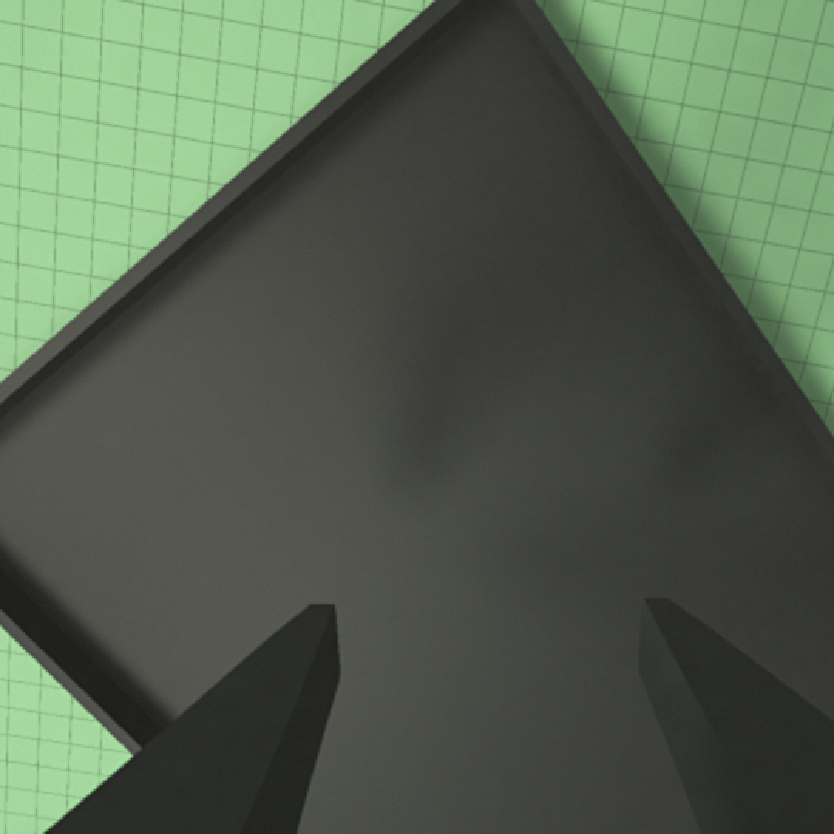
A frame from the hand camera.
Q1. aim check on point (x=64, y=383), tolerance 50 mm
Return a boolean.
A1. false

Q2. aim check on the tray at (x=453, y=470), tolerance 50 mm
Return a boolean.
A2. true

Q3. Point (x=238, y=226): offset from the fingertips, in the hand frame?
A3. left: 59 mm, up: 81 mm, forward: 45 mm

